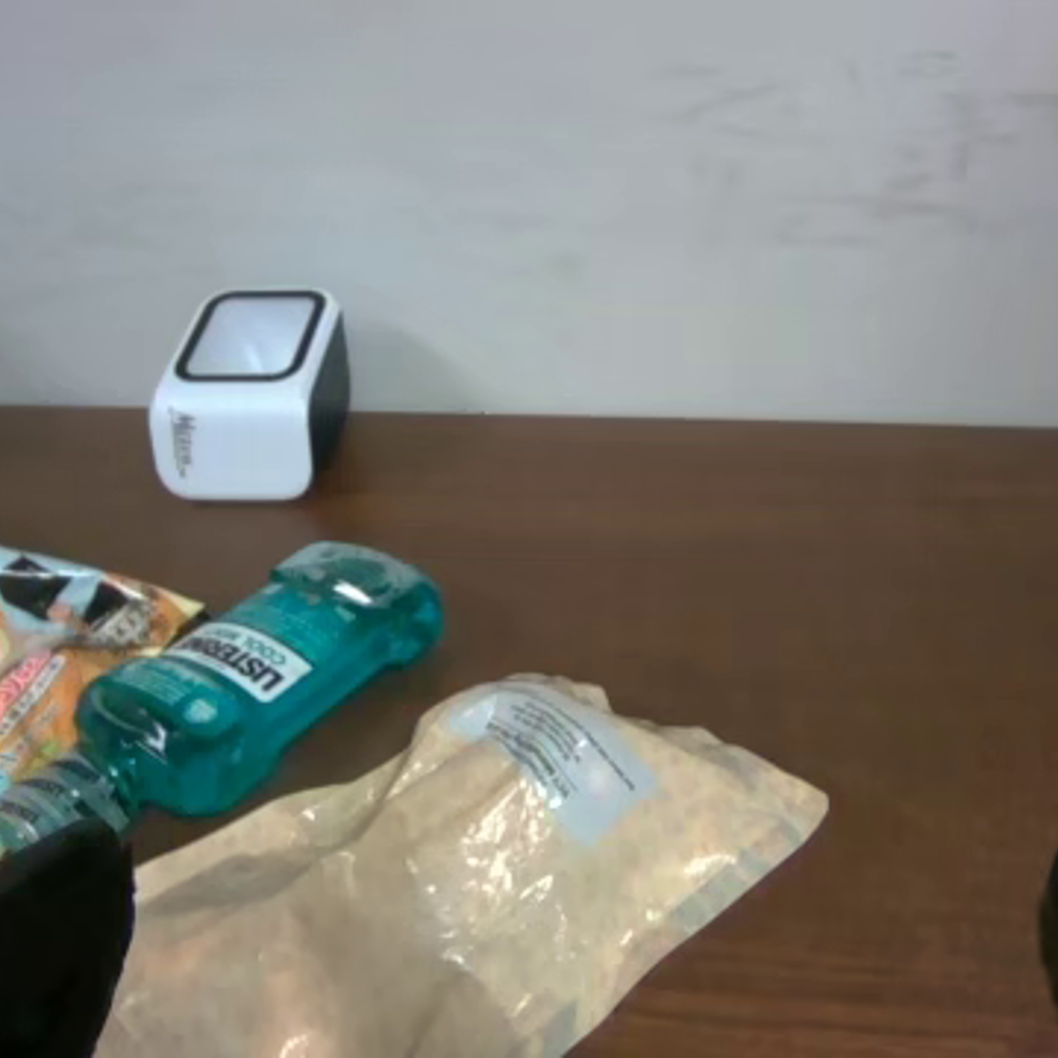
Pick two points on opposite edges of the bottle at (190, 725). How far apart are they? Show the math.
Actual span ≈ 17.2 cm
Edges: (3, 844), (424, 579)
Span in pixels = √((424 − 3)² + (844 − 579)²) = 497 px
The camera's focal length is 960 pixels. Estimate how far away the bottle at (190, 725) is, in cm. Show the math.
Depth = focal length × actual span ÷ span in pixels = 960 × 17.2 ÷ 497 = 33.2 cm
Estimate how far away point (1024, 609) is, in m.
0.430
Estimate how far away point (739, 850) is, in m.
0.272
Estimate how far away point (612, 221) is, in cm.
56.7
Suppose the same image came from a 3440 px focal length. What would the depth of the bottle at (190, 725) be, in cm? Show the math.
Depth = focal length × actual span ÷ span in pixels = 3440 × 17.2 ÷ 497 = 119.1 cm
